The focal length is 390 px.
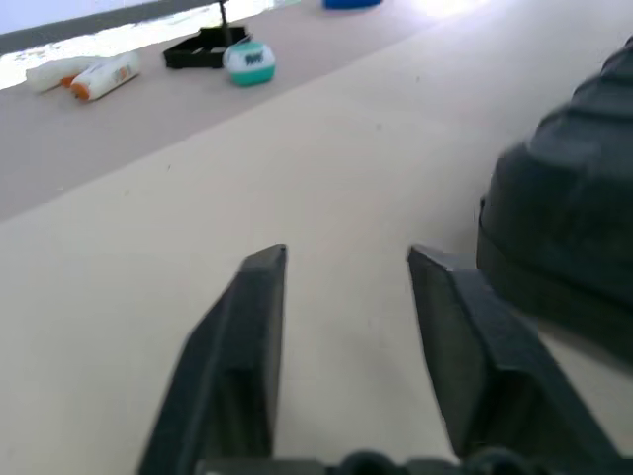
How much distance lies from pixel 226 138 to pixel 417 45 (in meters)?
0.264

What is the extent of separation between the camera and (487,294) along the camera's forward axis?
0.235ft

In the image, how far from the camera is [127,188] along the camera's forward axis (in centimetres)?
24.4

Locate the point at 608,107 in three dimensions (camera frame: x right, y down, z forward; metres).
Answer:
(0.118, -0.054, 0.158)

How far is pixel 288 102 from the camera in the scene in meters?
0.314

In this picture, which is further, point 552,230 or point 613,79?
point 613,79

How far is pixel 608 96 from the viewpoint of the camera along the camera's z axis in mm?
166

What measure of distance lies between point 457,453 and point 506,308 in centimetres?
3.0

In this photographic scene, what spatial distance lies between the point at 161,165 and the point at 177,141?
0.033 metres

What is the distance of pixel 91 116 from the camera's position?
0.348m

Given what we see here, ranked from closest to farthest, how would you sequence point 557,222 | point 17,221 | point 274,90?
1. point 557,222
2. point 17,221
3. point 274,90

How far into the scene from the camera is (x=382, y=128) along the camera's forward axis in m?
0.254

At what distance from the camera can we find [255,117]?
29.7 cm

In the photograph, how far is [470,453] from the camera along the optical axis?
73 mm

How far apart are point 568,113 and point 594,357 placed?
0.099 meters

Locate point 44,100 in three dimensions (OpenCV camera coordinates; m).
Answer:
(-0.276, -0.140, 0.392)

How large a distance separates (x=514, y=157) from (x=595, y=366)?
78 mm

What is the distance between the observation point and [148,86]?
0.397 metres

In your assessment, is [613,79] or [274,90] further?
[274,90]

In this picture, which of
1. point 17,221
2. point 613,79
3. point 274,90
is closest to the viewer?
point 613,79

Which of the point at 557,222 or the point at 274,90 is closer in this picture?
the point at 557,222

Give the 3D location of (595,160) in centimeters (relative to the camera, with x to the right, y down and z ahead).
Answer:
(9.6, -2.7, 13.5)
